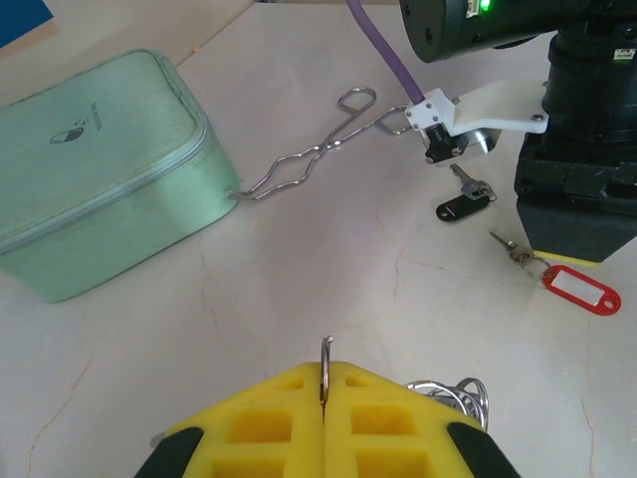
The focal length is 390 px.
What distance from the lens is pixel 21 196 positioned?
32.5cm

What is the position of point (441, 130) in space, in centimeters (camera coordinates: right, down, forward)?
(7.4, -6.5, 23.5)

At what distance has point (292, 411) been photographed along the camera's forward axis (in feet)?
0.23

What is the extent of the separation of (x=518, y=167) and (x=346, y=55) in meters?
0.41

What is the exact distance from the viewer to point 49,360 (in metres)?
0.33

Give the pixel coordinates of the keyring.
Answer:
(325, 351)

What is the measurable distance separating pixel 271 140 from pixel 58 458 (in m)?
0.35

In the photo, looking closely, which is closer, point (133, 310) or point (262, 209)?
point (133, 310)

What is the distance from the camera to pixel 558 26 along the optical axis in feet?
0.50

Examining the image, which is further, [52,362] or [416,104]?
[52,362]

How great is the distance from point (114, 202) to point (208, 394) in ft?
0.56

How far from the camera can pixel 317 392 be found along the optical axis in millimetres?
76

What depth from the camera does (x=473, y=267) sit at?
30.0cm

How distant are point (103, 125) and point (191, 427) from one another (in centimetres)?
38.4

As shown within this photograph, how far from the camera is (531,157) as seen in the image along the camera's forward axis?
0.19 meters

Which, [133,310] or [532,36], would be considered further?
[133,310]

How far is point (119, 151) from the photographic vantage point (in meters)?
0.34

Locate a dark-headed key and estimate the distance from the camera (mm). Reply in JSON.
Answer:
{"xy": [460, 208], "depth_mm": 334}

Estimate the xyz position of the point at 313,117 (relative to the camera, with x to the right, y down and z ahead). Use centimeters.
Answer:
(-0.7, -14.4, 46.6)
